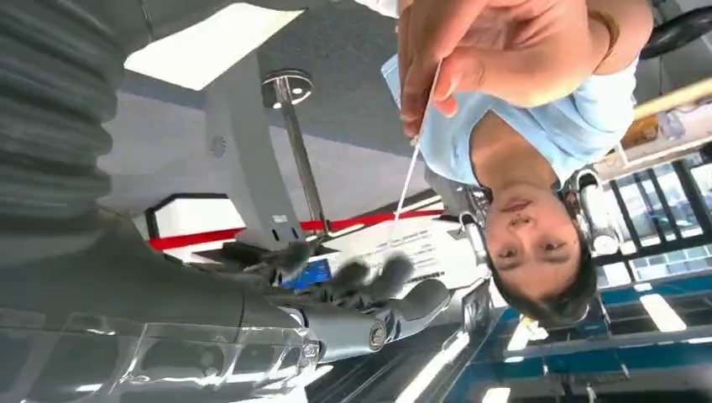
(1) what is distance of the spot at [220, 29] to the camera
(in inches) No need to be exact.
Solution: Estimated at 20 in.
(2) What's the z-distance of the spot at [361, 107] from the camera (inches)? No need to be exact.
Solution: The depth is 106 in.
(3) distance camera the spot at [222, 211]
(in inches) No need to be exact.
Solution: Looks like 144 in.
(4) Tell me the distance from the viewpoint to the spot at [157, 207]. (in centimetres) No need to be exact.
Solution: I'd estimate 348 cm.
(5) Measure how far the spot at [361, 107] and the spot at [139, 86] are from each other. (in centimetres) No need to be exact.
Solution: It's about 144 cm.
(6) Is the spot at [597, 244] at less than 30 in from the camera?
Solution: No.
